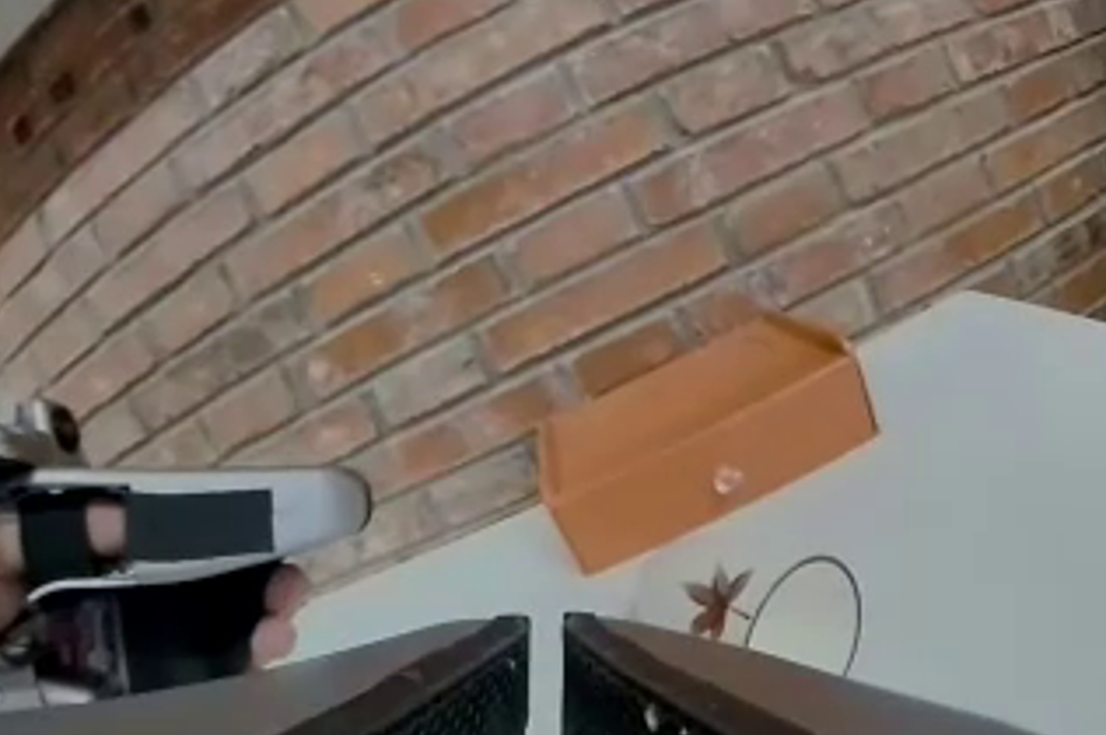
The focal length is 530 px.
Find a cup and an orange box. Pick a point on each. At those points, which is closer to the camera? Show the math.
Cup: at (764, 603), depth ≈ 19.5 cm
Orange box: at (712, 449), depth ≈ 35.0 cm
Depths: 19.5 < 35.0
Closer to the camera: cup
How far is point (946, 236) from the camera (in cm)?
44.8
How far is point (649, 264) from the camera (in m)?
0.461
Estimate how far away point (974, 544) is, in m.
0.226
